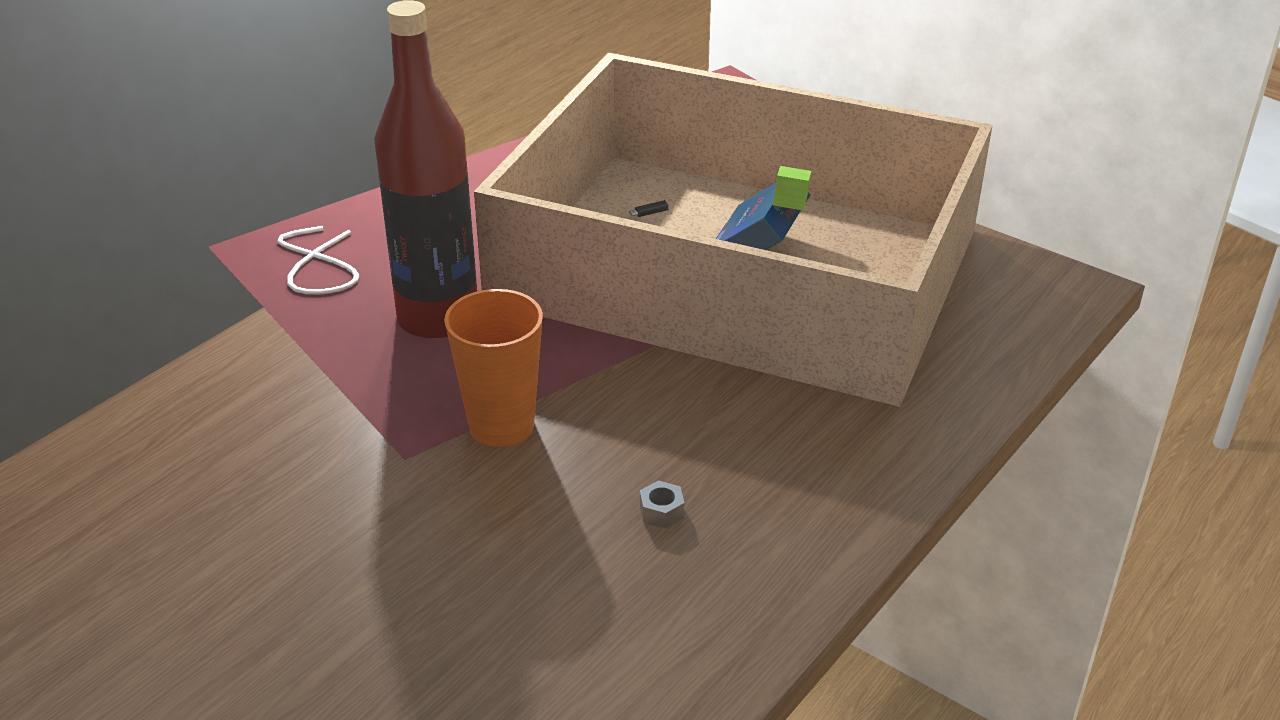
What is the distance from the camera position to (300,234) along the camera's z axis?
142.7 cm

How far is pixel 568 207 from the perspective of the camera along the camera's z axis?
124.4 cm

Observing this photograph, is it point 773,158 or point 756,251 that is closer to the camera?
point 756,251

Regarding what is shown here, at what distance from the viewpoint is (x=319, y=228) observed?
1.430 meters

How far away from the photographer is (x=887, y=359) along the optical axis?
1.195 meters

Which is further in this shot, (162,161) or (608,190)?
(162,161)

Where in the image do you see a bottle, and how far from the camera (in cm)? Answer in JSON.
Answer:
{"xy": [423, 184], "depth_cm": 119.5}

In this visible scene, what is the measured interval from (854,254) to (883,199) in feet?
0.276

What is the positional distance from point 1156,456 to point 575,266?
64.64 inches

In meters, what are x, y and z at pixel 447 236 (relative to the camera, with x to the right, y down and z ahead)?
(-0.166, -0.107, 1.233)

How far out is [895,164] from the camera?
141.7 centimetres

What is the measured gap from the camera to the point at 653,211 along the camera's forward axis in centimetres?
145.2

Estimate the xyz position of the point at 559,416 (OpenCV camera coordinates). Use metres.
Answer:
(-0.068, 0.048, 1.208)

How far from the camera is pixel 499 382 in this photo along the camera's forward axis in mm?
1125

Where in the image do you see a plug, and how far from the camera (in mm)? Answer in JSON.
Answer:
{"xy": [650, 208], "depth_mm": 1450}

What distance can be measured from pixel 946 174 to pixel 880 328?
11.42 inches

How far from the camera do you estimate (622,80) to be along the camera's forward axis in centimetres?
148.4

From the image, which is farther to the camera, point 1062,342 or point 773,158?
point 773,158

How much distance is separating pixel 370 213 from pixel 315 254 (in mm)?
92
